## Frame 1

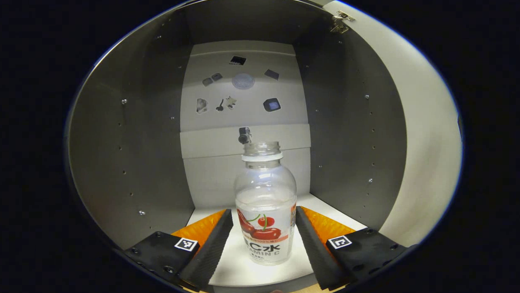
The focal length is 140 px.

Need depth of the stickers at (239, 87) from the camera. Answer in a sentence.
I'd say 339 millimeters.

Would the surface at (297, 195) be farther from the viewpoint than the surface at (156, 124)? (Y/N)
Y

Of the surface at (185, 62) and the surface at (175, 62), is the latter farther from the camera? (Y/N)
N

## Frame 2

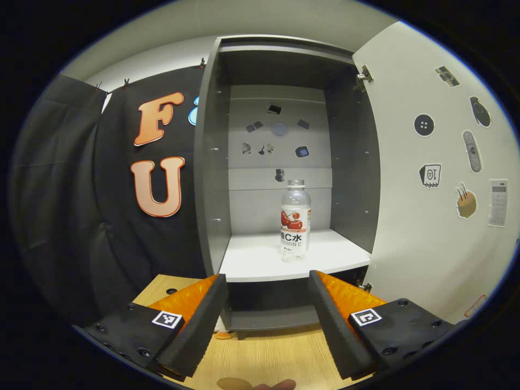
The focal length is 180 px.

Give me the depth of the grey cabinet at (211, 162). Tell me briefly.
328 millimeters or so.

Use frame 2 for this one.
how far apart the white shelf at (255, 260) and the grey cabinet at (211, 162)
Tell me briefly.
Around 261 millimeters, point to point.

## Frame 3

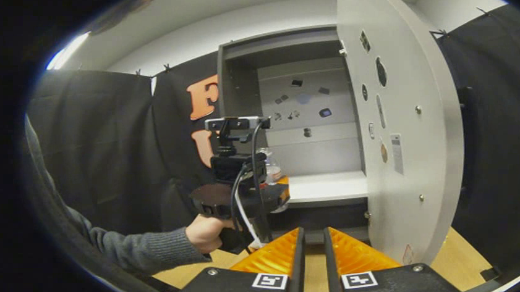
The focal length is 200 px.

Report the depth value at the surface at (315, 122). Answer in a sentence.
Its depth is about 949 millimeters.

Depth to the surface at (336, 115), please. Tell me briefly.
Roughly 925 millimeters from the viewpoint.

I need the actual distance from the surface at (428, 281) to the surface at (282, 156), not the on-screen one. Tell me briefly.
About 977 millimeters apart.

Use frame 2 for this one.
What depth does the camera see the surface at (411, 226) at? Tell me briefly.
210 millimeters, roughly.

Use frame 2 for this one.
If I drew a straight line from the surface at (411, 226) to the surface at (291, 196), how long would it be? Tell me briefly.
Just about 249 millimeters.

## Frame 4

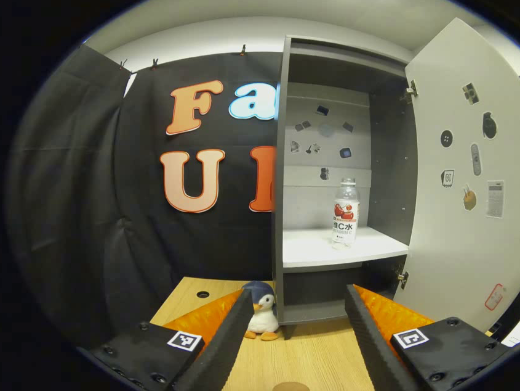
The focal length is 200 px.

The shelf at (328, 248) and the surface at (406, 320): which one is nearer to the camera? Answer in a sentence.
The nearer one is the surface at (406, 320).

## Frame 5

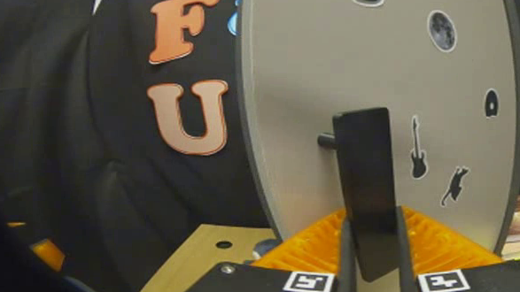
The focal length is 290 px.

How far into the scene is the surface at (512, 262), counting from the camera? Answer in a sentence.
It's about 58 millimeters away.

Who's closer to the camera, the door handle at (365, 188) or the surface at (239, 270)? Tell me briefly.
The surface at (239, 270), by the look of it.

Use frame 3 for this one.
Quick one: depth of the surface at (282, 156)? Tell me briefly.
1016 millimeters or so.

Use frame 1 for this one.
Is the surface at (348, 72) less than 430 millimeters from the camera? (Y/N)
Y

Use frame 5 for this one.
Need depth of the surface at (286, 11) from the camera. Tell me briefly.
133 millimeters, roughly.

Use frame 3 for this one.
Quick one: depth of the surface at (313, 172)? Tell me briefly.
984 millimeters or so.

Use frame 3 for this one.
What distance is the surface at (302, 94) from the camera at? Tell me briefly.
Around 942 millimeters.

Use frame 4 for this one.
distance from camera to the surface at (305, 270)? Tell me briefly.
Depth: 660 millimeters.

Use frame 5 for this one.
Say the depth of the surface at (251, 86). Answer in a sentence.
The depth is 137 millimeters.

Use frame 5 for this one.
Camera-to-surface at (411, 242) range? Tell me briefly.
Around 107 millimeters.

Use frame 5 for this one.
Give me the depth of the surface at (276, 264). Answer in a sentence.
I'd say 103 millimeters.

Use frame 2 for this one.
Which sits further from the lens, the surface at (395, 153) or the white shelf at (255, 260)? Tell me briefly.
The white shelf at (255, 260).

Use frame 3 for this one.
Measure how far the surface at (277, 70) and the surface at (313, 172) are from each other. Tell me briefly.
About 636 millimeters apart.

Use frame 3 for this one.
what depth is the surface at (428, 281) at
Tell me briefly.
Approximately 40 millimeters.

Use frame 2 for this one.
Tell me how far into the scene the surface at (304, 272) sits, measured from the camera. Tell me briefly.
302 millimeters, roughly.

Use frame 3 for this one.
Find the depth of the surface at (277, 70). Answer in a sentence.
The camera is 950 millimeters from the surface at (277, 70).

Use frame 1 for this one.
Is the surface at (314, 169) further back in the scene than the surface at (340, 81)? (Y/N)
Y

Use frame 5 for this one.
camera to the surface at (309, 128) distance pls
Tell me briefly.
148 millimeters from the camera.

